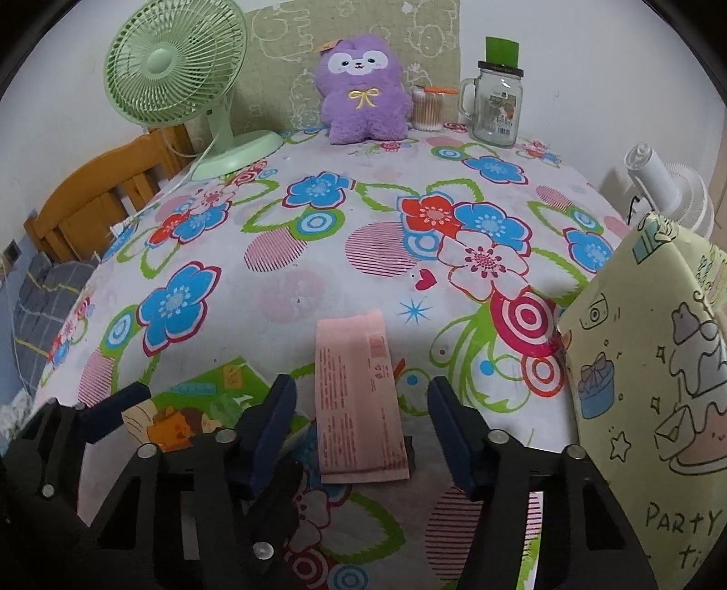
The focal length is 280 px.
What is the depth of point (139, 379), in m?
0.15
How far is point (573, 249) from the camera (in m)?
0.19
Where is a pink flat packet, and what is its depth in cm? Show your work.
Location: (357, 402)
Edge pixels: (315, 407), (397, 394)
Size in pixels = √((397 − 315)² + (407 − 394)²) = 83 px
True size ≈ 3.9 cm
Depth = focal length × true size ÷ size in pixels = 280 × 3.9 ÷ 83 = 13.2 cm
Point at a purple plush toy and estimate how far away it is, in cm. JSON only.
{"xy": [361, 91], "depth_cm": 30.6}
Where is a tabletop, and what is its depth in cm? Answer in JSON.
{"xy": [282, 282], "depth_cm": 19.0}
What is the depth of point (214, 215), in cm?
26.7
